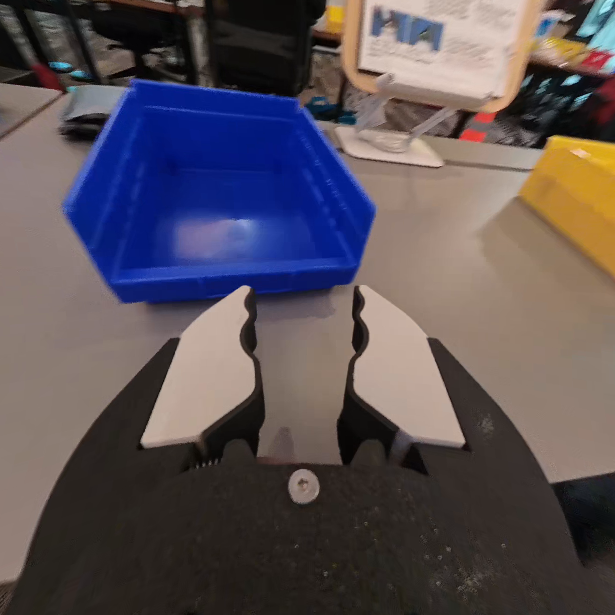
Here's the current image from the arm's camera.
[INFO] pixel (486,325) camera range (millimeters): 288
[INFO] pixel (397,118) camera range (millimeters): 3108
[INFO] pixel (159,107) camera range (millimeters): 332
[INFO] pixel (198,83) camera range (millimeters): 2046
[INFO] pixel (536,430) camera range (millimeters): 220
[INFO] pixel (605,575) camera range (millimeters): 195
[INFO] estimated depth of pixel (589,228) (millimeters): 412
